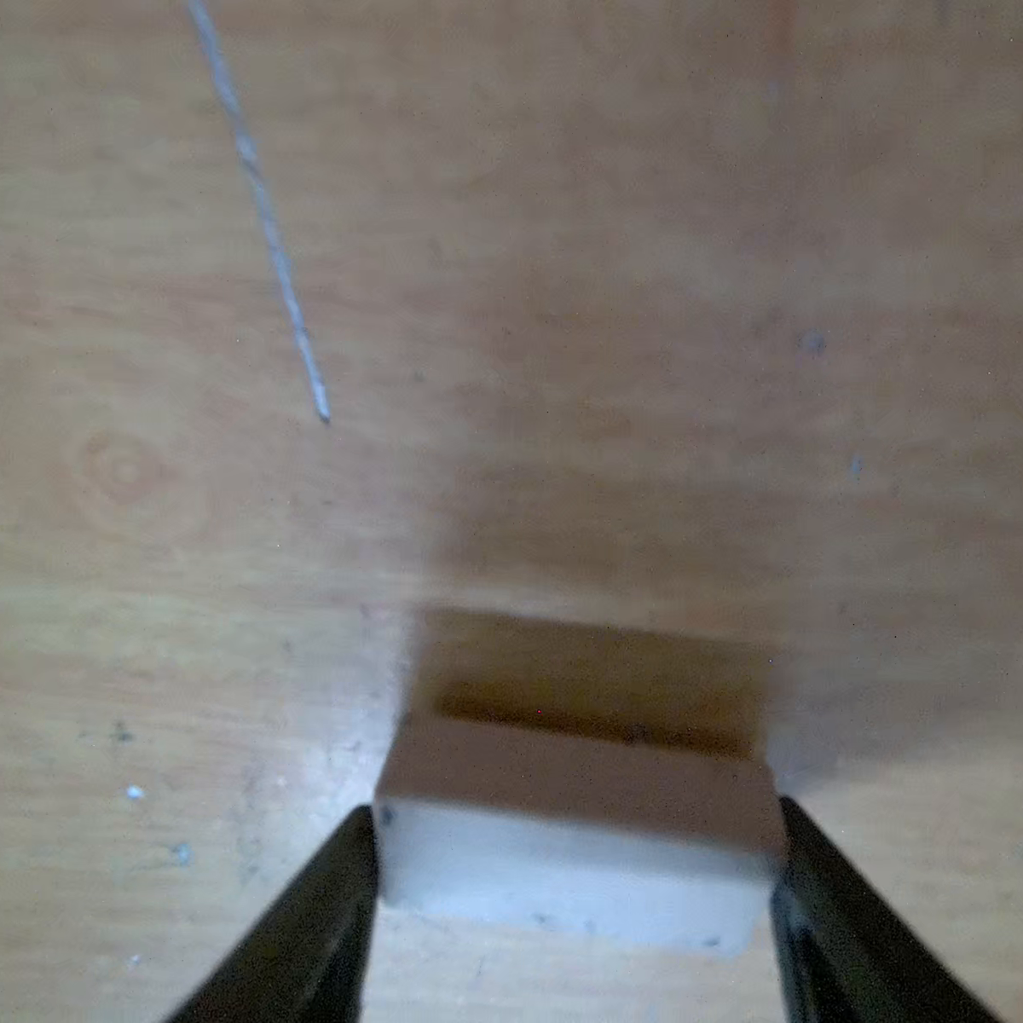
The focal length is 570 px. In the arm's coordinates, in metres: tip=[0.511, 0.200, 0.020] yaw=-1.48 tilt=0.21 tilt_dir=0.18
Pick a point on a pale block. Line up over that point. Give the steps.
Pale block: at (574, 852)
Spot straight below the gripper: (562, 833)
Gap right in the image ≈ 0.002 m
Gap up in the image ≈ 0.009 m, ignoring height (the point only appears below the landing spot because of the viewpoint)
Image right, in the arm's axes = (cos(yaw), sin(yaw)) = (cos(-1.48), sin(-1.48)) = (0.091, -0.996)
Image up, in the arm's axes = (-sin(yaw), cos(yaw)) = (0.996, 0.091)
Move = gap right × image right + gap up × image up = 0.002 × (0.091, -0.996) + 0.009 × (0.996, 0.091) = (0.009, -0.001) m
New position = tip + move = (0.511, 0.200) + (0.009, -0.001) = (0.520, 0.199) m
Distance to move = √(0.009² + (-0.001)²) = 0.009 m
Lined up already (within 0.02 m)? 0.009 < 0.02, so yes
